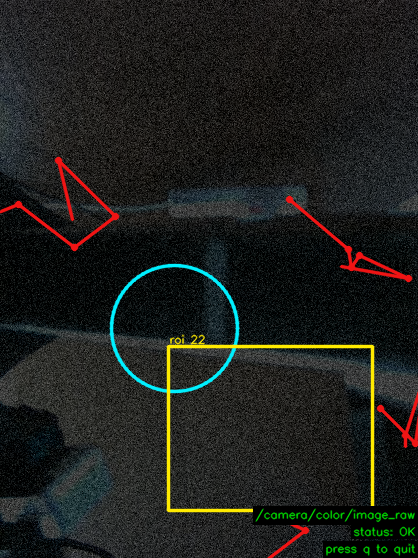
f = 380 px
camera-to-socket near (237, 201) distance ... 546 mm.
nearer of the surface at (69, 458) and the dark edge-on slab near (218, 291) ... The dark edge-on slab near (218, 291).
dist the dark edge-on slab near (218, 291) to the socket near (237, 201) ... 513 mm.
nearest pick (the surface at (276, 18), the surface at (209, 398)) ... The surface at (276, 18).
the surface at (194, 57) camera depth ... 285 mm.
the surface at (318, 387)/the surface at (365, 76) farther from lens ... The surface at (318, 387).
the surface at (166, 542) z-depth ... 867 mm.
